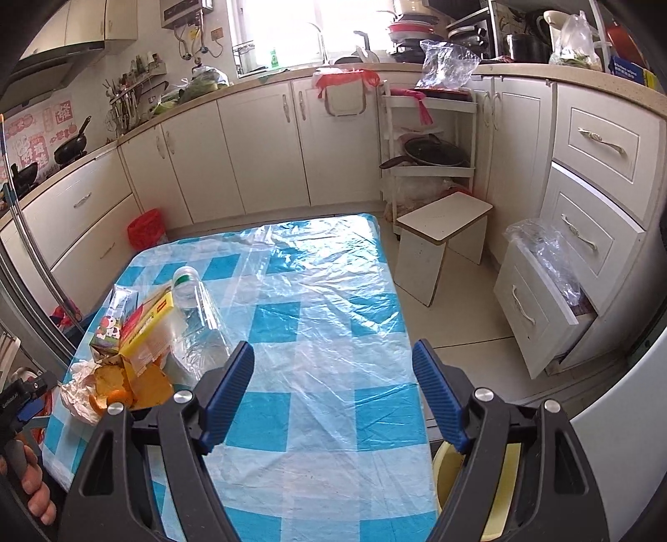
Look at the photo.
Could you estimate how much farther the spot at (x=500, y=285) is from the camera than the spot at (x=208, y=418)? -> 58.3 cm
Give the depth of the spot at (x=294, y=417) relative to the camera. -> 18.9 cm
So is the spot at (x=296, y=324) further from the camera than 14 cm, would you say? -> yes
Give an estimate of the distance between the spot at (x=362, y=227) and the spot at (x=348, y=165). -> 85.9 cm
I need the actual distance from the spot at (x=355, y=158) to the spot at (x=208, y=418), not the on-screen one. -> 120.6 cm
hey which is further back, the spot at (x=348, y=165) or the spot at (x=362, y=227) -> the spot at (x=348, y=165)
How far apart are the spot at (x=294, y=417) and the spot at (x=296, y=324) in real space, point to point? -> 10.4 cm
